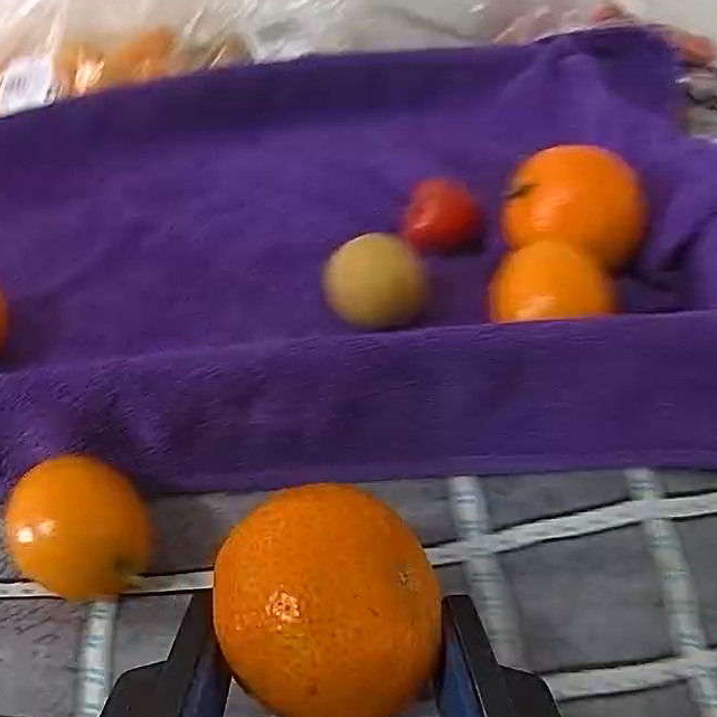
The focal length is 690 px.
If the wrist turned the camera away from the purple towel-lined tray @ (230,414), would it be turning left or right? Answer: Right.
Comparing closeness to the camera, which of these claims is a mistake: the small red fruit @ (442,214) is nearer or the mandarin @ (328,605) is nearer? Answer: The small red fruit is nearer.
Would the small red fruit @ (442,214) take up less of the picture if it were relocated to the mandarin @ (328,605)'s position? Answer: No.
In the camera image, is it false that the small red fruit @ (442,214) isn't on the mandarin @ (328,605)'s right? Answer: Yes.
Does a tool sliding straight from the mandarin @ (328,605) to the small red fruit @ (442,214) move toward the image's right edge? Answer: Yes.
